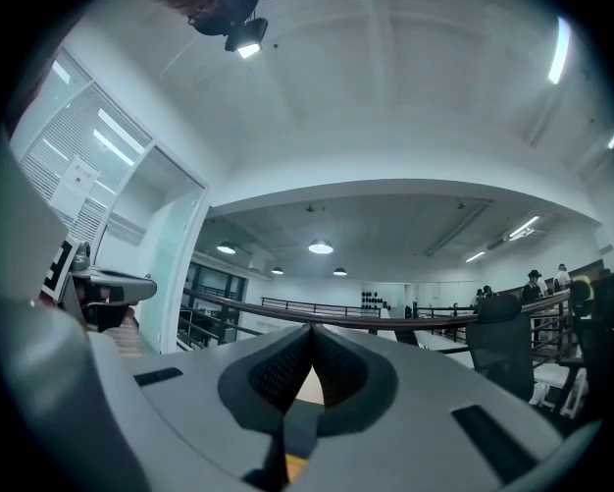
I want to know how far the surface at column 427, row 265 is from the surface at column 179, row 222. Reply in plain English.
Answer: Between the surface at column 427, row 265 and the surface at column 179, row 222, the distance is 7.09 m.
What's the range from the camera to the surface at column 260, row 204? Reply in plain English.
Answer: As far as I can tell, the surface at column 260, row 204 is 1.79 m from the camera.
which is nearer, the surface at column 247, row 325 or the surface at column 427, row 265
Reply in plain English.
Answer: When the surface at column 247, row 325 and the surface at column 427, row 265 are compared by distance to the camera, the closer is the surface at column 427, row 265.
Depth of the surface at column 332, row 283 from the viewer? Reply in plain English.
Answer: The surface at column 332, row 283 lies at roughly 5.96 m from the camera.
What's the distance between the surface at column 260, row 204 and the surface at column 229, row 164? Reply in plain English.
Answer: The real-world distance between the surface at column 260, row 204 and the surface at column 229, row 164 is approximately 1.17 m.
